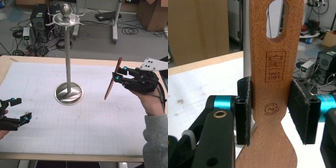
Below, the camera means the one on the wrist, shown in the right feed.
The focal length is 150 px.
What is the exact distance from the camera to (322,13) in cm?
312.6

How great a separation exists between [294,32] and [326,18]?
3.62 meters

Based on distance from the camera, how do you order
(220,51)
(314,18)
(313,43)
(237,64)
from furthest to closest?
(314,18)
(313,43)
(220,51)
(237,64)

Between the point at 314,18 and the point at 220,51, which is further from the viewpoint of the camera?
the point at 314,18

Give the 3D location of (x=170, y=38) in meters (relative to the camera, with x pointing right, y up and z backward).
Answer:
(-0.945, 0.532, -1.771)

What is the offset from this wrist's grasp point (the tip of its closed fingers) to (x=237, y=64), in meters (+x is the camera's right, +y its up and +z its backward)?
(-0.075, 0.093, -0.575)

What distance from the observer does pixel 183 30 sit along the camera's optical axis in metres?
1.79

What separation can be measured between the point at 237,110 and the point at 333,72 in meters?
1.85

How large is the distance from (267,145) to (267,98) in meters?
0.03

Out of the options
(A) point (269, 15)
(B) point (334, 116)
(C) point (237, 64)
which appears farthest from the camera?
(A) point (269, 15)

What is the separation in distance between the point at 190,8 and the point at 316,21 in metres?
2.43

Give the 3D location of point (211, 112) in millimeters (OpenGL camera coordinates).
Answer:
(-18, -13, -67)

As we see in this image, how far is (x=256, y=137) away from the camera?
9.9cm

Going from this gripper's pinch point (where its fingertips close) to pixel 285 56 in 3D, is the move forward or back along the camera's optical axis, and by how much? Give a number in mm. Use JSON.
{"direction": "back", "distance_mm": 30}

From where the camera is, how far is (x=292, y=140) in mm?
370

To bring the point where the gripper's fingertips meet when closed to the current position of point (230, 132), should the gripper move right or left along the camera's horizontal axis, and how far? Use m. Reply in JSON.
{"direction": "left", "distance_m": 0.019}

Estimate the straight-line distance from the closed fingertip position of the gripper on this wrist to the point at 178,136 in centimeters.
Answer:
34.4

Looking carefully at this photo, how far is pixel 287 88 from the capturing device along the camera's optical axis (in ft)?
0.30

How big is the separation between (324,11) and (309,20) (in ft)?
1.09

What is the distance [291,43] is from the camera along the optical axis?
0.261ft

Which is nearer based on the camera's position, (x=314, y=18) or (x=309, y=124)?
(x=309, y=124)

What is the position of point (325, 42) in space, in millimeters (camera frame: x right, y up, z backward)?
(1226, 698, -2516)

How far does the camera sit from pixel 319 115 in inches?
2.88

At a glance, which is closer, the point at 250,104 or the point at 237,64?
the point at 250,104

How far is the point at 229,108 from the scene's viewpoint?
0.08m

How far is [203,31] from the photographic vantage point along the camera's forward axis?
1898 millimetres

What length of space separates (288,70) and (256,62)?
0.063ft
